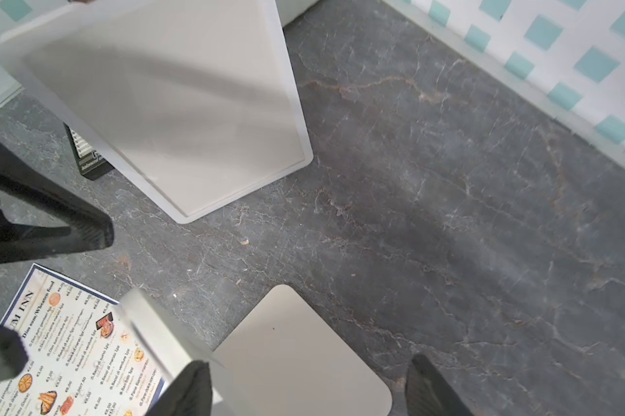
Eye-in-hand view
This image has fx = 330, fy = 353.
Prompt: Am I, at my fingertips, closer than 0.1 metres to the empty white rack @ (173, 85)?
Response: No.

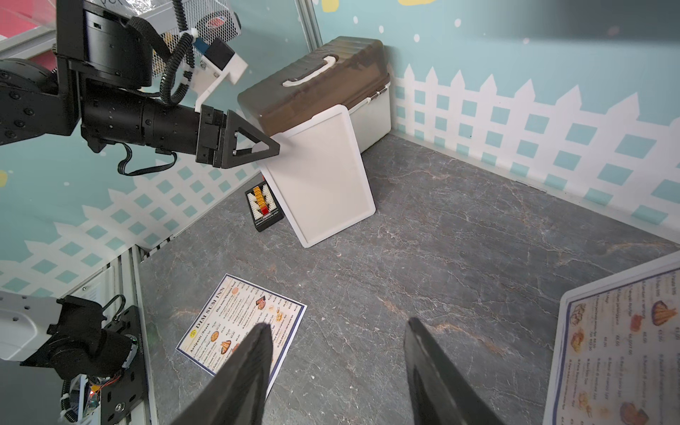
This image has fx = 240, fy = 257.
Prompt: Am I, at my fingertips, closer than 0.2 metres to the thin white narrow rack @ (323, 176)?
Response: No.

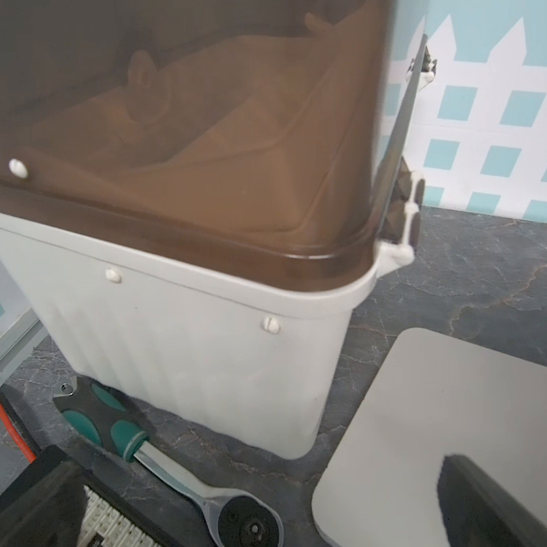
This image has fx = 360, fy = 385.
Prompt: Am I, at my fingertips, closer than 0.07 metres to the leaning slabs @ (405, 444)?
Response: No.

